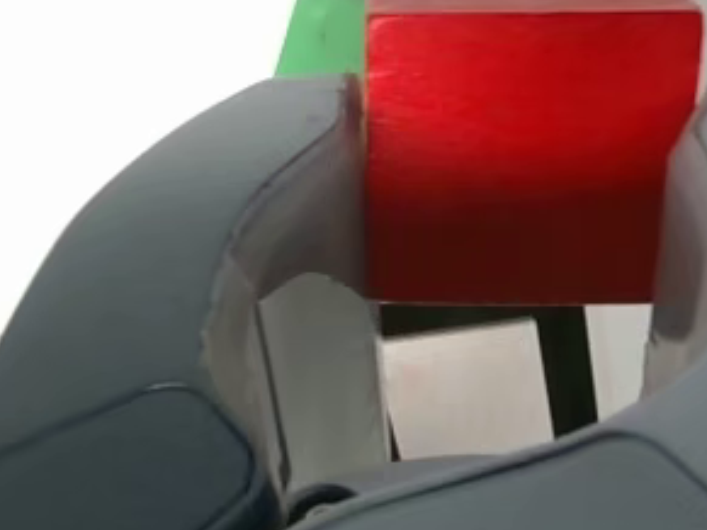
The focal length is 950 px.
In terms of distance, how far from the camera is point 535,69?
10.6 centimetres

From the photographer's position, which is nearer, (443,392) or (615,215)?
(615,215)

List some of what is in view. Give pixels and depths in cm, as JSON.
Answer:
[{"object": "green cube", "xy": [321, 18], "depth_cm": 25.1}, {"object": "red cube", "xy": [528, 122], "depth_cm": 10.8}]

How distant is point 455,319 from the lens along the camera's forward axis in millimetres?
351

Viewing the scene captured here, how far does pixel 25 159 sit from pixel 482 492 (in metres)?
0.292

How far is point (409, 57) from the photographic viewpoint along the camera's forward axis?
106mm

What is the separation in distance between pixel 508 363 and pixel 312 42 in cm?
15.9

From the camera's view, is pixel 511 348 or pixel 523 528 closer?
pixel 523 528

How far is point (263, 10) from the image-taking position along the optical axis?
0.953 ft

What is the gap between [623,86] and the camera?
4.16 inches

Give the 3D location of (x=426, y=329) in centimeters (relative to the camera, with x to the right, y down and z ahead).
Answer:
(2.7, 2.3, 35.4)

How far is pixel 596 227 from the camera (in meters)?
0.113

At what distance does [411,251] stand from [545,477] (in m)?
0.056

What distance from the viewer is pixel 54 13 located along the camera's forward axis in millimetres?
295

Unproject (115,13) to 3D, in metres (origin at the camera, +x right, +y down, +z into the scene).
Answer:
(-0.075, -0.080, 0.294)

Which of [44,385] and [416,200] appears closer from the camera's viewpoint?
[44,385]

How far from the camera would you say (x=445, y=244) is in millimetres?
116

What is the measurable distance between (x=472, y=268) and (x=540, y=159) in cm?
1.6
